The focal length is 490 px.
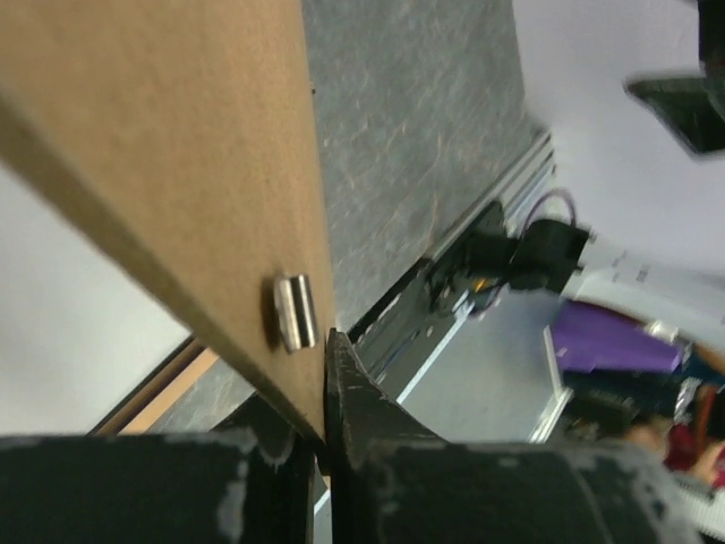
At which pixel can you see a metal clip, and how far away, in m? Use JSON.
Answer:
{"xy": [295, 312], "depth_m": 0.083}

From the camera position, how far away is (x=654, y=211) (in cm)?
83.2

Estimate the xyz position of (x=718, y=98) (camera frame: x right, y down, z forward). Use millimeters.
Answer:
(178, -87, 256)

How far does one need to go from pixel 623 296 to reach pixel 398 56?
0.36 metres

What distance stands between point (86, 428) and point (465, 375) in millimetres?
530

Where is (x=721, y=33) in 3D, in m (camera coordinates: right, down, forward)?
(0.206, -0.138, 0.295)

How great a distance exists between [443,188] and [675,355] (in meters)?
0.54

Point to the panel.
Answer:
(186, 136)

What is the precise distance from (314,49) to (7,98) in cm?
45.6

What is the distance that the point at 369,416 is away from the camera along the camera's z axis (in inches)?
3.19

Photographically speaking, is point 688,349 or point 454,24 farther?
point 688,349

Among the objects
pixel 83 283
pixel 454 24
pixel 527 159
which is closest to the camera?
pixel 83 283

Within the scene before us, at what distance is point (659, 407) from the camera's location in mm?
903

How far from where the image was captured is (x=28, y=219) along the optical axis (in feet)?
0.96

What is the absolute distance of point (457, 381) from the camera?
71.9cm

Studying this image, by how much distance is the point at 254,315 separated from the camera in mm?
70

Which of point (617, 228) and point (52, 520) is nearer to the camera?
point (52, 520)

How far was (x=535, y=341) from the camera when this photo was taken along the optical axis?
913 millimetres

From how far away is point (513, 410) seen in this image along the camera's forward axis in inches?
34.68
